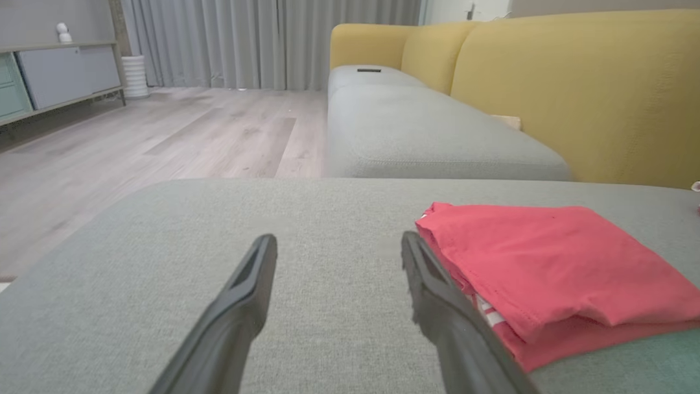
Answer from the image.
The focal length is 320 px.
Operator: What distance is there between the point at (277, 150) and the point at (340, 158) (m)? Number only.
Robot: 1.004
Operator: Less than 0.3 m between the lens and the point at (276, 358)? True or false?
Robot: true
Operator: Given the point at (277, 150) and the point at (559, 169), return the one farther from the camera.
Robot: point at (277, 150)
Operator: The point at (245, 87) to the point at (559, 169), how far (m)? Number only.
Robot: 3.618
Operator: What's the z-distance of the point at (74, 3) from the camera (m)? Number only.
Robot: 2.414
Operator: Which of the point at (490, 346) or the point at (340, 158) is the shorter distance from the camera?
Robot: point at (490, 346)
Operator: Range to the point at (245, 87) (m)? Number only.
Robot: 3.708
Operator: In the actual world, the point at (74, 3) is how far from the point at (276, 358) (m)? Number only.
Robot: 3.508
